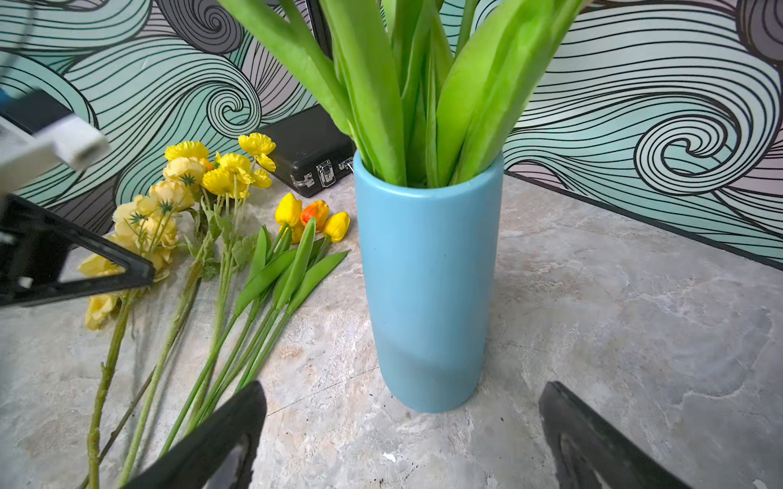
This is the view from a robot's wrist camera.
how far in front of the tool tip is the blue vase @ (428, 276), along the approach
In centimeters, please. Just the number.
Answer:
5.9
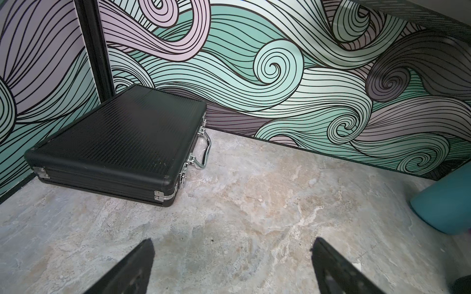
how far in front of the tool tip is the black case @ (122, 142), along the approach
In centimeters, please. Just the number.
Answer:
20.4
